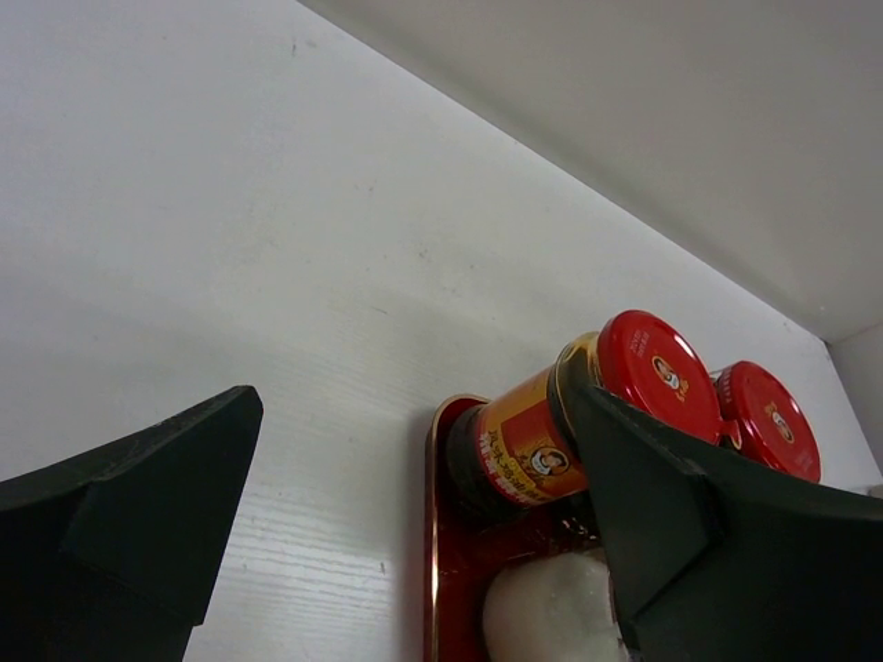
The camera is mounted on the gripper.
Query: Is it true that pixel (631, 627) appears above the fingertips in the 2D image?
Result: No.
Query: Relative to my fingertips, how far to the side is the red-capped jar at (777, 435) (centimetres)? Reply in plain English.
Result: 16.5 centimetres to the right.
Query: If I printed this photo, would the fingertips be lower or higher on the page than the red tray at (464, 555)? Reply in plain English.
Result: In the photo, the fingertips appear higher than the red tray at (464, 555).
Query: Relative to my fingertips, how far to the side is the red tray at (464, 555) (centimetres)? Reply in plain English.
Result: 2.2 centimetres to the right.
